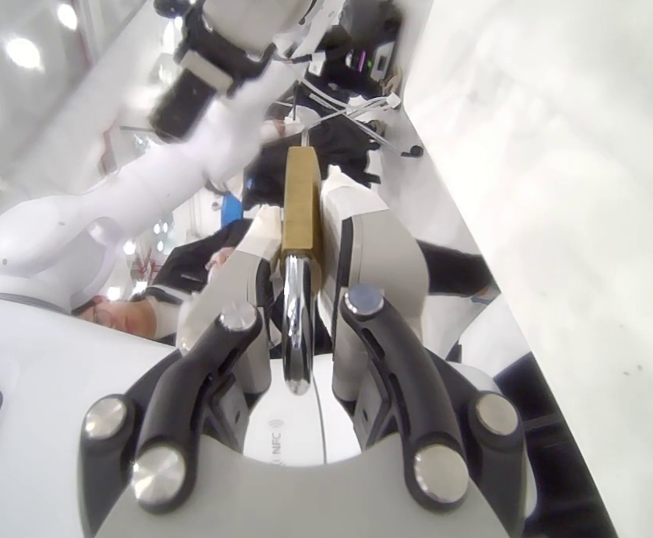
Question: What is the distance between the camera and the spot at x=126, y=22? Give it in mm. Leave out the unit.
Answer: 4702

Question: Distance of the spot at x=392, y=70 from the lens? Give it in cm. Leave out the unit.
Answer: 199.6

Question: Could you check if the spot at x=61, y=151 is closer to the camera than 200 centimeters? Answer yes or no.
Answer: no

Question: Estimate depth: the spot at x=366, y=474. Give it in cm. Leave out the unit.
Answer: 6.5

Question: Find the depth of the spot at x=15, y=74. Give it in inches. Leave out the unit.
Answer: 141.1

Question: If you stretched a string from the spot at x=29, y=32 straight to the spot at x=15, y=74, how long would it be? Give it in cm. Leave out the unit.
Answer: 49.9

